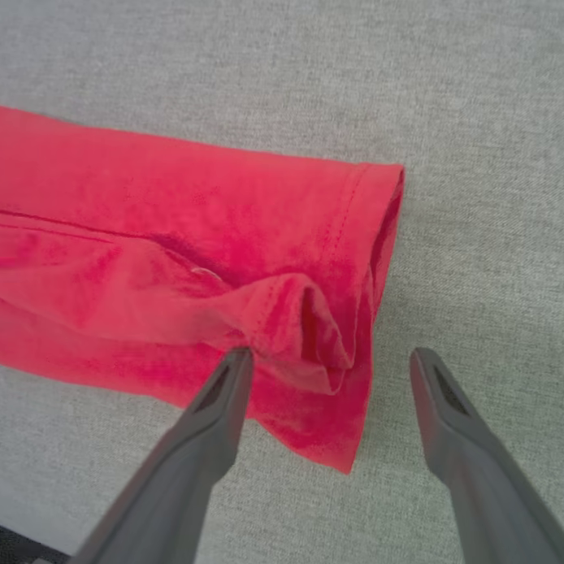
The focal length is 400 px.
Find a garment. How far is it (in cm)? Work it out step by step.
Location: (92, 224)
Endpoints: (63, 381), (105, 129)
Apparent size = sqrt((105 - 63)^2 + (381 - 129)^2) = 255 px
True size ≈ 11.5 cm
Depth = focal length * true size / apparent size = 400 * 11.5 / 255 = 18.0 cm
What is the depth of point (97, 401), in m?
0.187
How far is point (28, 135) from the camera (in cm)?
18.1
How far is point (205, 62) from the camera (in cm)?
18.5
